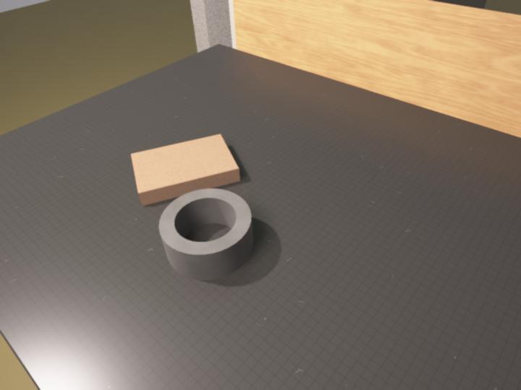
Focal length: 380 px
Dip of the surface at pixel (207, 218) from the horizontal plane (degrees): 90
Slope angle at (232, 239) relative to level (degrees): 1
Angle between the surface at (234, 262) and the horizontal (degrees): 90
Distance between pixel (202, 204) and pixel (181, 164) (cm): 11.4
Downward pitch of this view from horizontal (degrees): 42
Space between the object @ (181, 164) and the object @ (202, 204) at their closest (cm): 5.2
